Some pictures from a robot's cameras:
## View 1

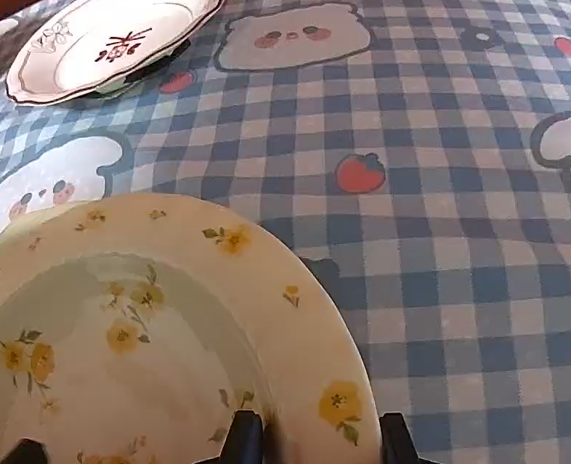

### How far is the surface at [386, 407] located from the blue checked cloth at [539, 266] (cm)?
~8.7 centimeters

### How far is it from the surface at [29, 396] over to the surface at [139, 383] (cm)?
Straight line: 5.0 centimeters.

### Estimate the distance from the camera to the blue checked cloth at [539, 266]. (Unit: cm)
16.5 centimeters from the camera.

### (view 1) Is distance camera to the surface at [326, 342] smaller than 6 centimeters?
no

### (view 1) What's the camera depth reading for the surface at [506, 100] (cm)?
Roughly 22.3 centimeters from the viewpoint.

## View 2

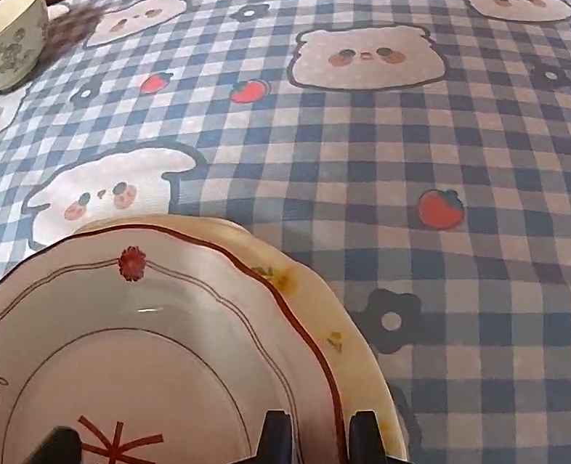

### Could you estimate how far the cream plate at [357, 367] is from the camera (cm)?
10.7 centimeters.

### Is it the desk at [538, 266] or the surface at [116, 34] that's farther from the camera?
It would be the surface at [116, 34].

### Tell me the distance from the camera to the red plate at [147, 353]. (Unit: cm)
It's 14.2 centimeters away.

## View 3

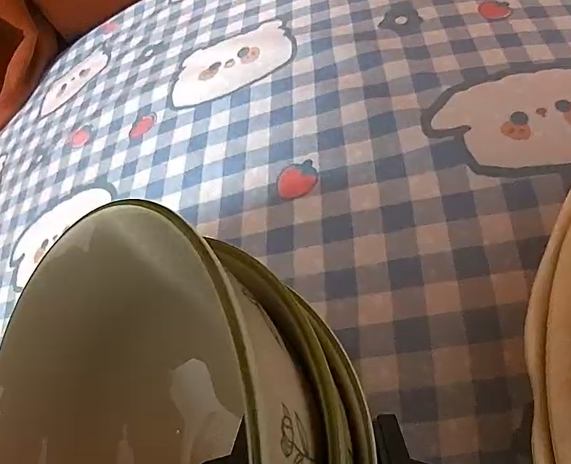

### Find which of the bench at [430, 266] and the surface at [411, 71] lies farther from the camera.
I think the surface at [411, 71].

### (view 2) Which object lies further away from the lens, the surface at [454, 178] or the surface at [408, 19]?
Probably the surface at [408, 19].

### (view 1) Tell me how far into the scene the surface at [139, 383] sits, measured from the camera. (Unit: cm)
I'd estimate 14.0 centimeters.

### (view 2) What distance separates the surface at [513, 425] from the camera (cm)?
Maybe 14.8 centimeters.

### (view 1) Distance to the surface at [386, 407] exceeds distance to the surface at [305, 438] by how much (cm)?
The gap is 5.1 centimeters.

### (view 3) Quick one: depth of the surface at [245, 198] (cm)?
The surface at [245, 198] sits about 24.4 centimeters away.

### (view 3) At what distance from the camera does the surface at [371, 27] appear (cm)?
27.9 centimeters.

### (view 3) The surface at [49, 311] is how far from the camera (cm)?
That's 12.2 centimeters.

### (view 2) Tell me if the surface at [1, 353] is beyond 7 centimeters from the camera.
yes

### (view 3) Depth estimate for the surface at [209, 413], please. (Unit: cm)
It's roughly 12.9 centimeters from the lens.

